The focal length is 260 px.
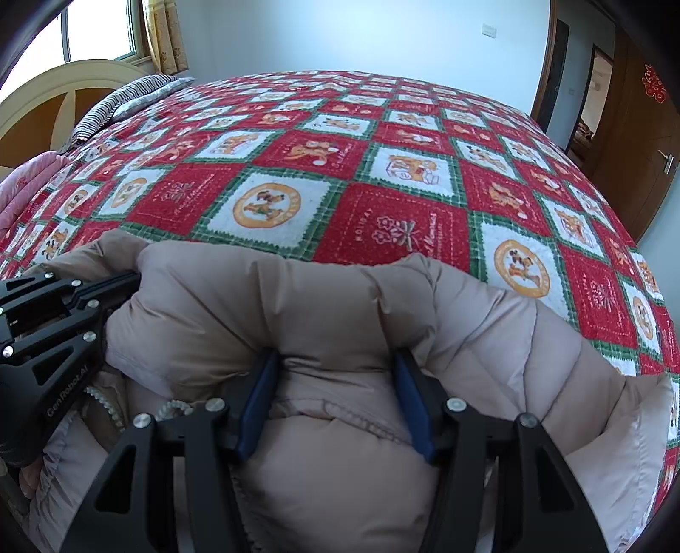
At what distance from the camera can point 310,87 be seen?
455 millimetres

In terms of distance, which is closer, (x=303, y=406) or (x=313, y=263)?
(x=303, y=406)

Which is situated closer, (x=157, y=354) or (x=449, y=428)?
(x=449, y=428)

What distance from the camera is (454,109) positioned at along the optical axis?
14.77 inches

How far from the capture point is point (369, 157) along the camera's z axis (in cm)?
21.7

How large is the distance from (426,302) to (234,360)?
0.08 m

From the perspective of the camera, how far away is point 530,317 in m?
0.09

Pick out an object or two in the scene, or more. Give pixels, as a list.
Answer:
- striped pillow [126, 96]

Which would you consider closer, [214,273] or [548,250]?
[214,273]

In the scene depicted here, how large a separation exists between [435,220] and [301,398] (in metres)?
0.14

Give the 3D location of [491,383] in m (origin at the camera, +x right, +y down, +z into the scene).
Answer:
(0.066, 0.039, 0.088)

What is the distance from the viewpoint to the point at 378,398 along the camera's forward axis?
91 mm

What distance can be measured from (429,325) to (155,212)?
0.22 metres

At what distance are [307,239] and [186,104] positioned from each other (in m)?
0.66

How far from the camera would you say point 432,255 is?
0.15 meters

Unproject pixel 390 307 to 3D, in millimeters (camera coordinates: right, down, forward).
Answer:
(23, 7, 100)

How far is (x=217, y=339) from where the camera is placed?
0.10 metres

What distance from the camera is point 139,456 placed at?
44mm
